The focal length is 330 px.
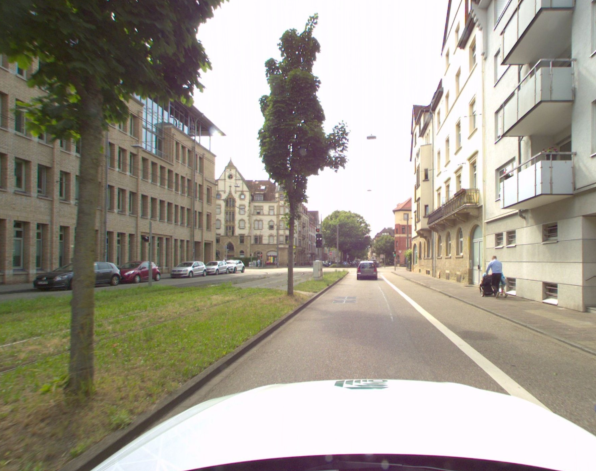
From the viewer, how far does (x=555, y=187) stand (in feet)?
28.6

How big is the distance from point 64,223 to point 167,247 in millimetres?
11378

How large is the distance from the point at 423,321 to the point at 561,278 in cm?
558

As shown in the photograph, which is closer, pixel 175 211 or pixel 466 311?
pixel 466 311

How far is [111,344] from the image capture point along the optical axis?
6119 millimetres

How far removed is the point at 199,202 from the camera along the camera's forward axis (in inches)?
1642

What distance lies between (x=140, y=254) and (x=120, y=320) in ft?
82.5

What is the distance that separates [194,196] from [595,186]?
3863cm

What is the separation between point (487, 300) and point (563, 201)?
4.30 m

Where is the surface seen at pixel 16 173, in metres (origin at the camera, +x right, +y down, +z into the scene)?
(-16.17, -3.46, 22.84)

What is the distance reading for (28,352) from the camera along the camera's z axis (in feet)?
19.5

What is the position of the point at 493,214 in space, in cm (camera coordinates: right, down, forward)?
(975, -108, 1488)

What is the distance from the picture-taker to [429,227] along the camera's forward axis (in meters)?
27.4

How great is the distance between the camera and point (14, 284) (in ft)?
70.4

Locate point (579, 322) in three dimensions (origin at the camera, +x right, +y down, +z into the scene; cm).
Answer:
(683, 208, 672)

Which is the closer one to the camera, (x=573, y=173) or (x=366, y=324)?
(x=366, y=324)

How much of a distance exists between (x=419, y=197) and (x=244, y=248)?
5661cm

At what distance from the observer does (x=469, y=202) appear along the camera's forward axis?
1701 centimetres

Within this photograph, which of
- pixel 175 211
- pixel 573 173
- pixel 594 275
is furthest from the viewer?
pixel 175 211

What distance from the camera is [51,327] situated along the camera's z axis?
808cm

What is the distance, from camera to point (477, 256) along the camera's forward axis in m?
17.6

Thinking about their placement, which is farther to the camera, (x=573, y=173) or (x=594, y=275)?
(x=573, y=173)

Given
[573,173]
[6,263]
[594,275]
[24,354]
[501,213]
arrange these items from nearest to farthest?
[24,354] → [594,275] → [573,173] → [501,213] → [6,263]
